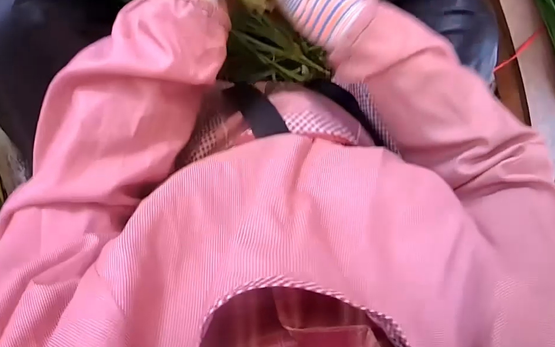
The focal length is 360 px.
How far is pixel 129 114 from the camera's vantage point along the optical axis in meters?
0.260

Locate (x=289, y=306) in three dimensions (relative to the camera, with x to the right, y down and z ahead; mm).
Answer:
(8, 70, 182)

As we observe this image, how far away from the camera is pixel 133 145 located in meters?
0.265

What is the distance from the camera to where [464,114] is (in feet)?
0.877

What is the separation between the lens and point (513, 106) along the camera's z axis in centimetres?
53.1

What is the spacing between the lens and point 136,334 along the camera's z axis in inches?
5.88

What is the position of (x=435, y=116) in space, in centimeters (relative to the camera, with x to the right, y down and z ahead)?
(13.3, -4.2, 27.7)

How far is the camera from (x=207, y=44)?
0.275 metres

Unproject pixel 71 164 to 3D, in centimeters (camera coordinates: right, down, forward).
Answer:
(-15.0, -0.2, 23.6)

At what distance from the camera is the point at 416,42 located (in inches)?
10.86

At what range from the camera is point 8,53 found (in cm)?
22.5

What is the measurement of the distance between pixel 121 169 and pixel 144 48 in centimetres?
9.5

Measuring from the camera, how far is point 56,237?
22.3cm
